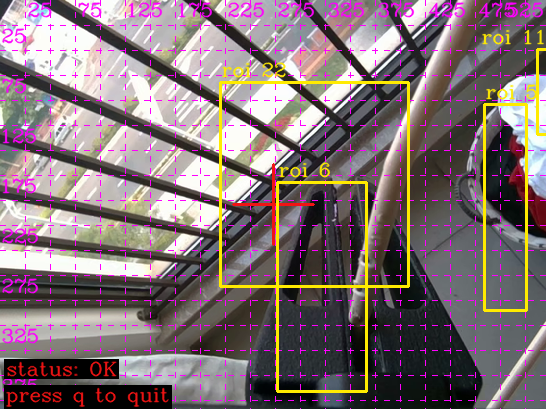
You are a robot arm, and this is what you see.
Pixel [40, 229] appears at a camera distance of 935 mm.
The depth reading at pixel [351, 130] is 1076 mm.
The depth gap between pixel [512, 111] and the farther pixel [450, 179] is 434 mm.
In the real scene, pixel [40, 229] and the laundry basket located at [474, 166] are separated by 1004 mm, point to point.
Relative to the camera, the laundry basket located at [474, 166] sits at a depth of 857 mm.
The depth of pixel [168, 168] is 965 mm.
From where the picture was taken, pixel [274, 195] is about 1187 mm away.
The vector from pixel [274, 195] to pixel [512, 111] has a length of 671 mm.
